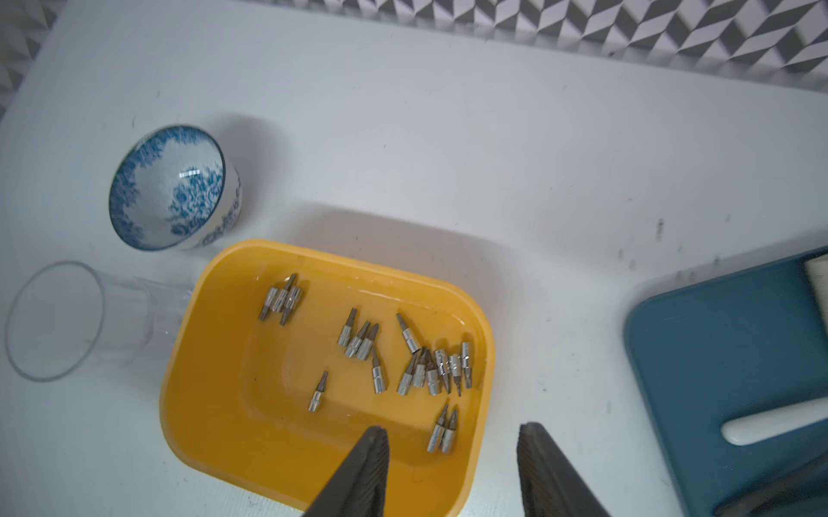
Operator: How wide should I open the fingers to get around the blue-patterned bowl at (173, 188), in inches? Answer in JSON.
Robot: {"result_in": 4.9}
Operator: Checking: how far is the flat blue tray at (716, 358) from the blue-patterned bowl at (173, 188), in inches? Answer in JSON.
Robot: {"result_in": 21.1}
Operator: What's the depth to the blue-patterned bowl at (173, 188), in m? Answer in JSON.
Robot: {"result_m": 0.306}
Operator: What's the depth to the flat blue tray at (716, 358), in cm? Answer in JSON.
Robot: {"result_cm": 24.3}
